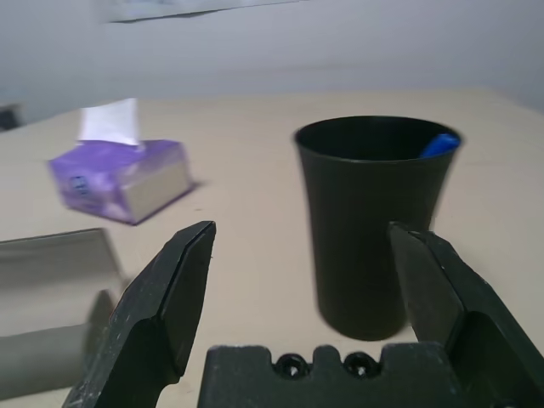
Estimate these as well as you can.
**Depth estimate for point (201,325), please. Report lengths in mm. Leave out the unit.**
219

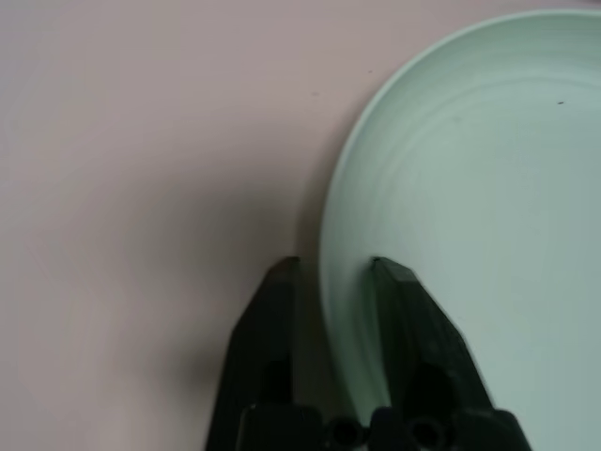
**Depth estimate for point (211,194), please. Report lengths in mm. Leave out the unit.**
128

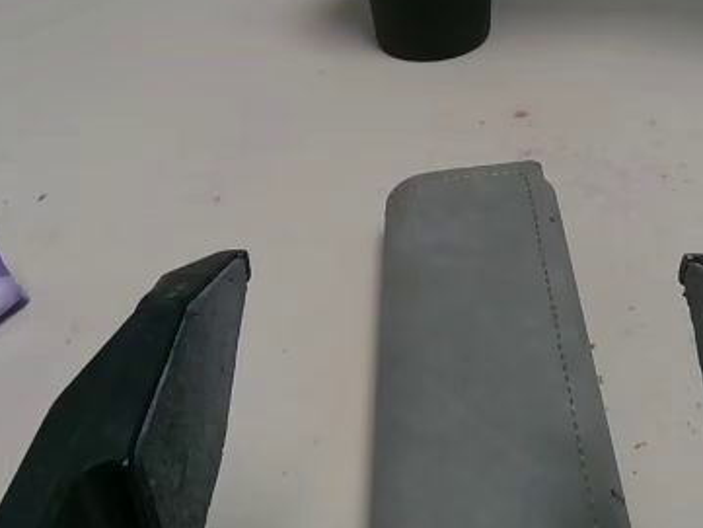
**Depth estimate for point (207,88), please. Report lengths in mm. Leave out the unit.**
389

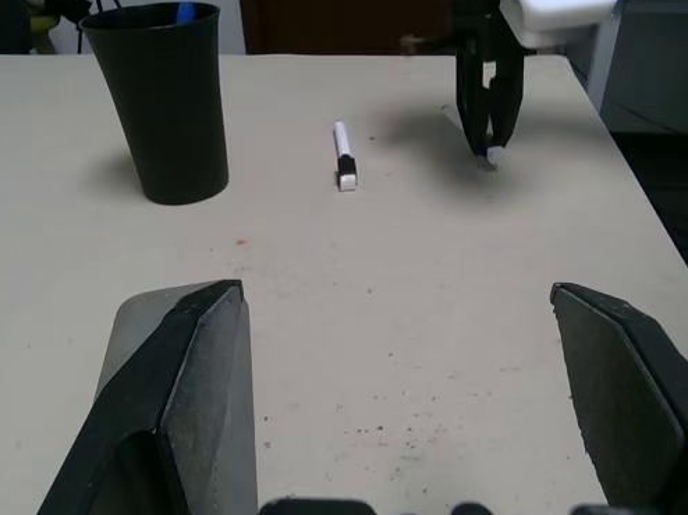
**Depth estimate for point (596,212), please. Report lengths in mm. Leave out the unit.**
334

